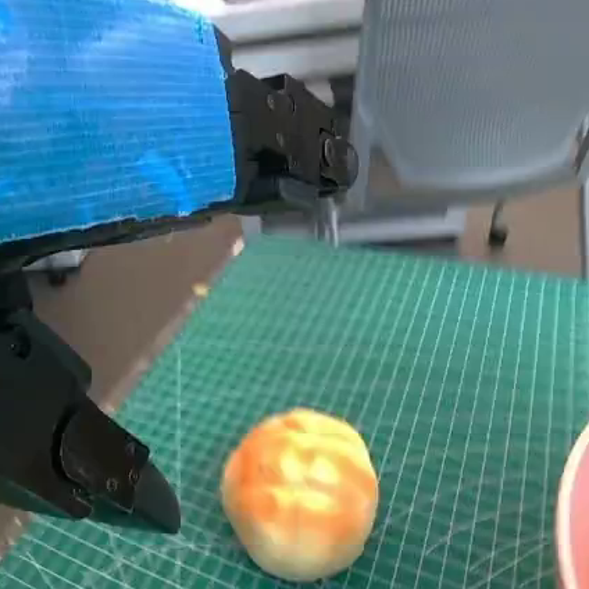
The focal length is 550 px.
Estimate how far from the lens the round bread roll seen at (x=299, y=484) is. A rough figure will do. roughly 0.24 m
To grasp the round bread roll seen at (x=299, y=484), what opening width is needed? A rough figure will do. roughly 0.07 m
